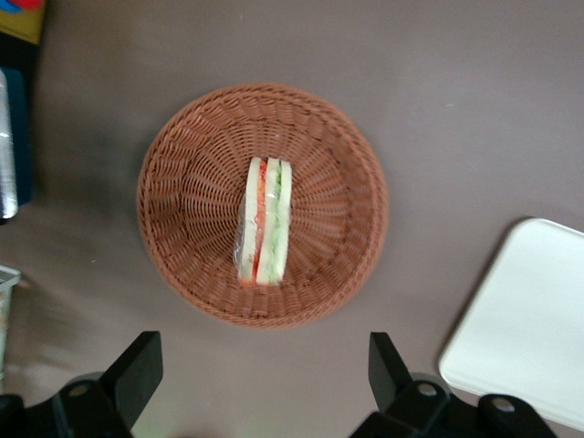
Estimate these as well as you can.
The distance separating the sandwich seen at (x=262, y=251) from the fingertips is 0.22 metres.
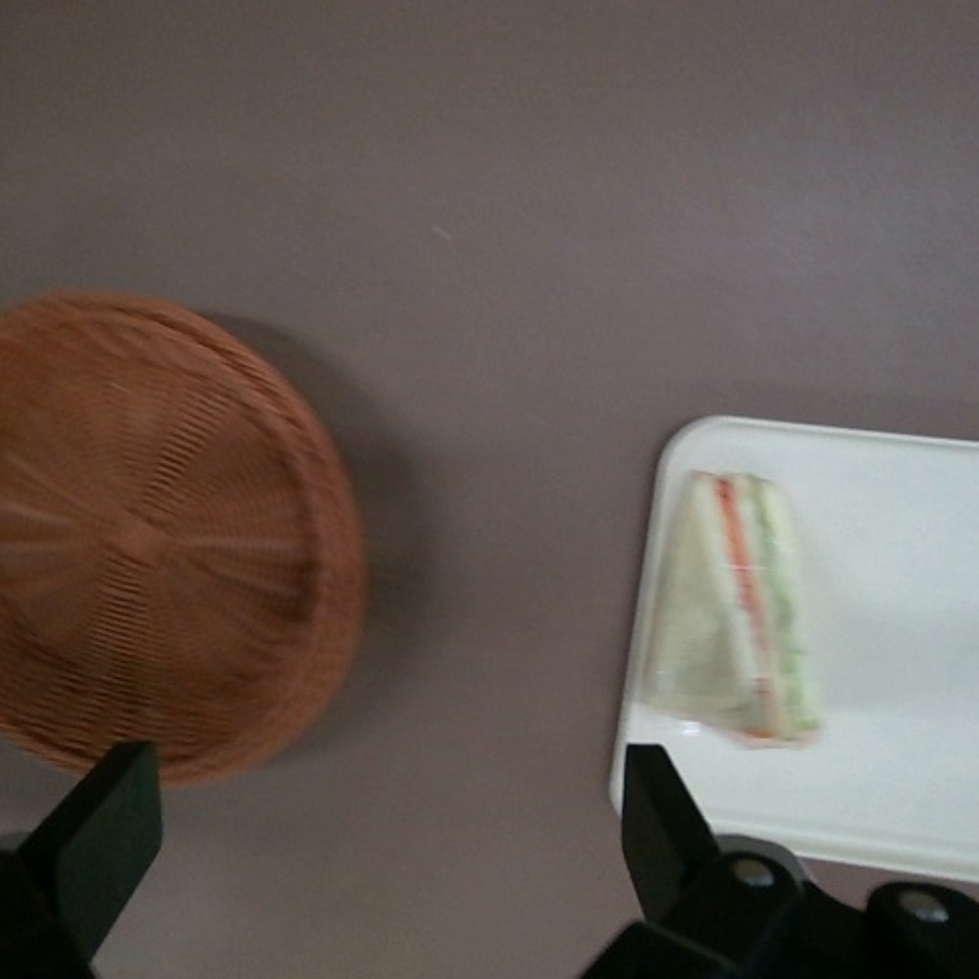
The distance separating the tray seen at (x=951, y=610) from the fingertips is 0.41 metres.
